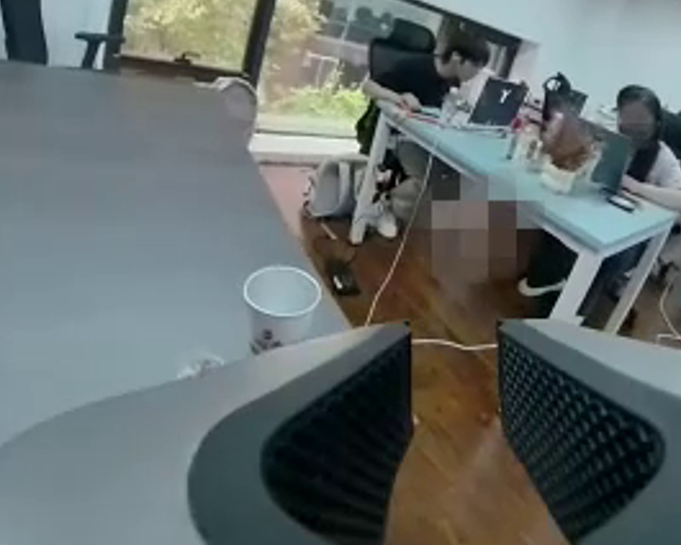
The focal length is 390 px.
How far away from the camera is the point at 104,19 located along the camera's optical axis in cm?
170.4

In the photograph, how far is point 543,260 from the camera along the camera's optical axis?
1.726 m

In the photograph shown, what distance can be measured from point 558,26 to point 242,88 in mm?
3099

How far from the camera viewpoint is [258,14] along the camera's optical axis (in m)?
2.063

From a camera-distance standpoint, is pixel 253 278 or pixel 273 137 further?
pixel 273 137

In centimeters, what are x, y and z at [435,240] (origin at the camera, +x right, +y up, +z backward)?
(52.0, 16.4, -215.1)

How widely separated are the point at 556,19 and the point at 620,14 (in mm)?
793

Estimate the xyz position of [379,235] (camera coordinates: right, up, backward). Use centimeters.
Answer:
(19.9, 19.2, -209.8)

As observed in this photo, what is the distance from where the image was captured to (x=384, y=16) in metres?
2.359

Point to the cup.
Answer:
(281,307)

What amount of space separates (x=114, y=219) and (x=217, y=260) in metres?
0.172

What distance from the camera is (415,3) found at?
2320mm

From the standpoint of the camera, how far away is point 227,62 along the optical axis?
2239 millimetres

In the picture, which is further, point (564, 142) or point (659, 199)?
point (659, 199)

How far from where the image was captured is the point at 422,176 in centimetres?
177.7

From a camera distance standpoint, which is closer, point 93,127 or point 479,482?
point 93,127

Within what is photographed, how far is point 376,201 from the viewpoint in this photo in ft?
6.939

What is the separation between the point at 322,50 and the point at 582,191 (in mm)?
2023
